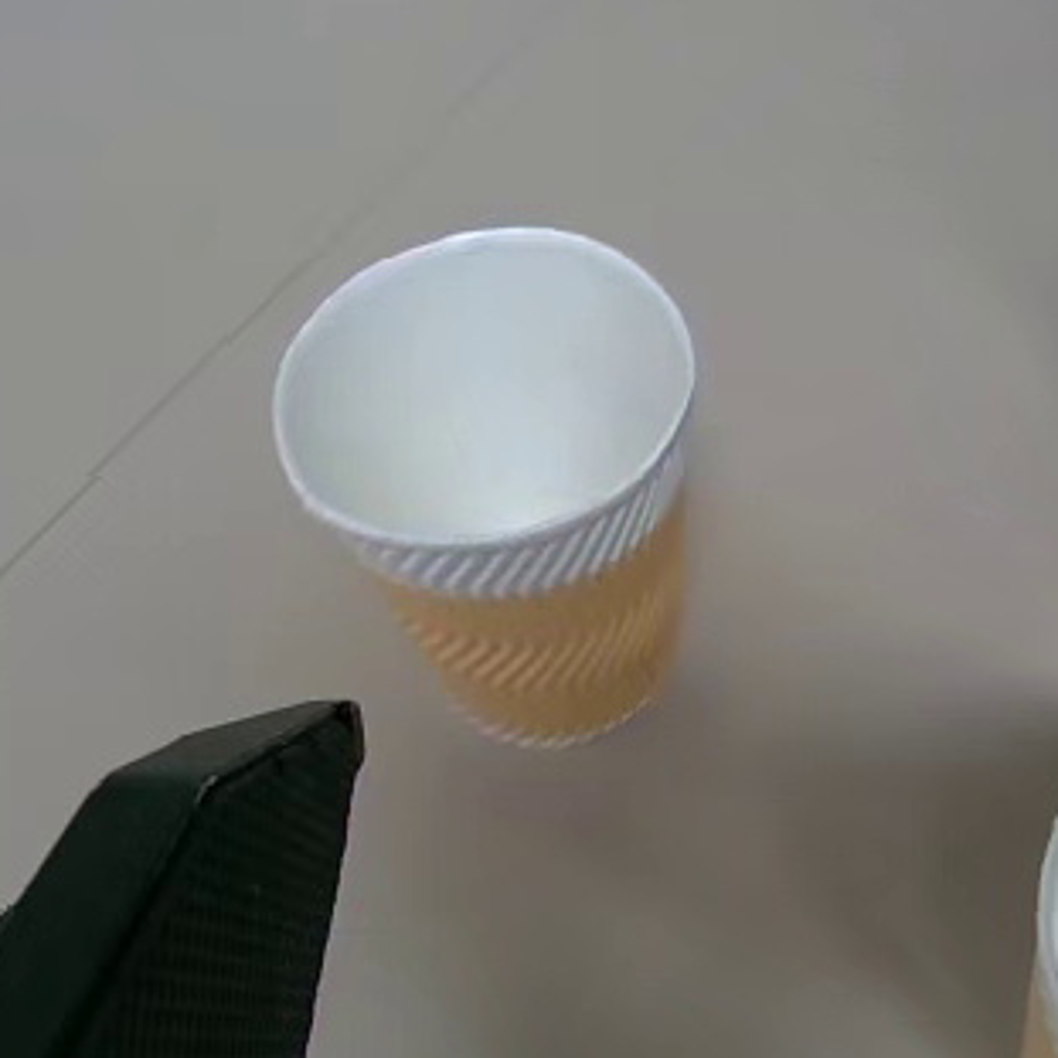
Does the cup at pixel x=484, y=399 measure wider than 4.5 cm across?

yes

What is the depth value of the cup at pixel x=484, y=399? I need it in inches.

The depth is 10.2 in.

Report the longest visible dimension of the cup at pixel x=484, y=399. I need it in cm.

Approximately 9.5 cm.

